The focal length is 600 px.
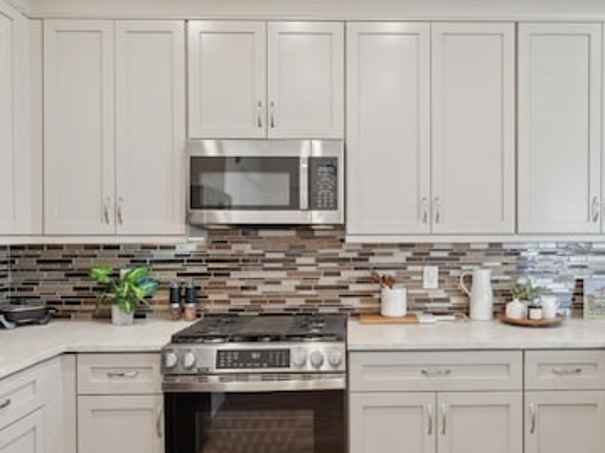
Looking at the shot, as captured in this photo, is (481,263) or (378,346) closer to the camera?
(378,346)

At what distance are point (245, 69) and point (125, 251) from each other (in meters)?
1.15

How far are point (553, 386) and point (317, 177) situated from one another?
140 centimetres

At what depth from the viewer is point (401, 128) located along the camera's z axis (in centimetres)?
283

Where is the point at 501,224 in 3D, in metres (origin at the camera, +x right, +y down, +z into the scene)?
(0.96, -0.01, 2.79)

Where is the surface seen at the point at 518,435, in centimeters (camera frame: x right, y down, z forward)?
(92, 89, 243)

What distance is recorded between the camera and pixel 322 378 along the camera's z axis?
2.42m

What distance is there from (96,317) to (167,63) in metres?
1.37

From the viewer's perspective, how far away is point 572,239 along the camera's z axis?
9.14ft

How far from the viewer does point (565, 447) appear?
7.92 ft

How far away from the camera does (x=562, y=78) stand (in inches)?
109

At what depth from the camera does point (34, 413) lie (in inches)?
92.9

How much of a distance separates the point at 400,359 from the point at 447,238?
0.69 meters

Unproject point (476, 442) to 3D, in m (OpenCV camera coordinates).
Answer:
(0.74, 0.92, 2.45)

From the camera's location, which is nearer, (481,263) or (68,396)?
(68,396)

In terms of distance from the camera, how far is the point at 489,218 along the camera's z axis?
280 centimetres

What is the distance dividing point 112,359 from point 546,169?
2.14 metres

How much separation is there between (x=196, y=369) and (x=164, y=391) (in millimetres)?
160

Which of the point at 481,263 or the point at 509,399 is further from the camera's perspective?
the point at 481,263

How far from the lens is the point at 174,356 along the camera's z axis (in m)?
2.46

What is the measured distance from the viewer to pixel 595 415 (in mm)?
2405
